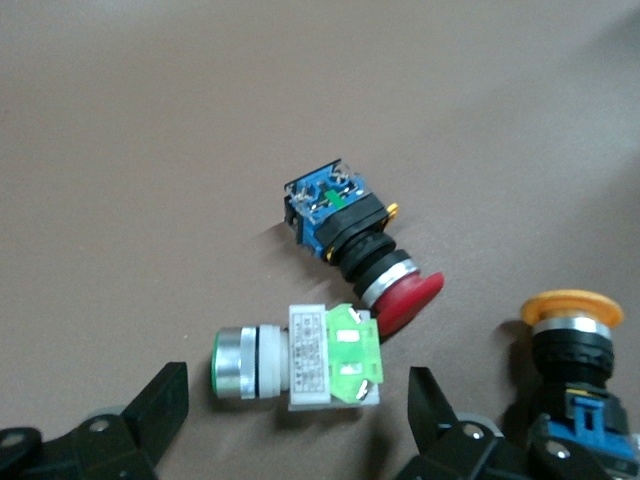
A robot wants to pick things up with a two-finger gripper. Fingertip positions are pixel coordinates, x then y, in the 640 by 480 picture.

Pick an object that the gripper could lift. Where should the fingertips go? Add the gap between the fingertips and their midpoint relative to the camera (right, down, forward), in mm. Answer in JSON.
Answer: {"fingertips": [[276, 203], [407, 339]], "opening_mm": 90, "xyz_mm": [7, 11, 182]}

